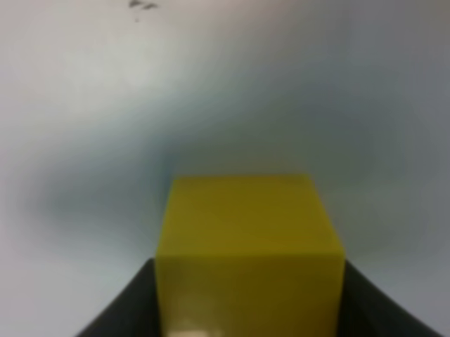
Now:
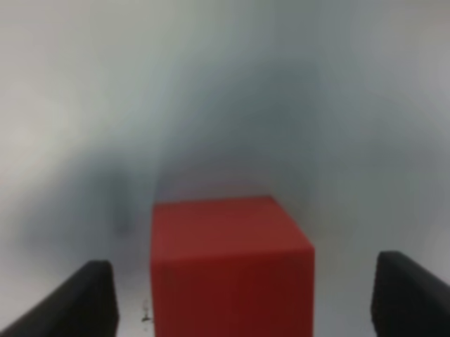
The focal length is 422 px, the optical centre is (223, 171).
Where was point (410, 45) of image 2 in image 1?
out of view
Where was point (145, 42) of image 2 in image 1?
out of view
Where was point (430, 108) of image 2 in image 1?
out of view
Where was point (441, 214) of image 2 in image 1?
out of view
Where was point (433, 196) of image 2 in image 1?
out of view
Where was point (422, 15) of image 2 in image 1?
out of view
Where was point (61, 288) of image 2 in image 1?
on the gripper
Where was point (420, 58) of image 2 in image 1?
out of view
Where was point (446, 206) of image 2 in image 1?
out of view
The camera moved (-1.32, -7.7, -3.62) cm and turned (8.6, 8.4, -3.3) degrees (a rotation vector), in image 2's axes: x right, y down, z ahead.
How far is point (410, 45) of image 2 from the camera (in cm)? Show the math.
Match in image 1: out of view, so can't triangulate
Estimated depth ~ 13.1 cm
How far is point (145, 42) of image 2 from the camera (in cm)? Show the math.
Match in image 1: out of view, so can't triangulate
Estimated depth ~ 12.1 cm
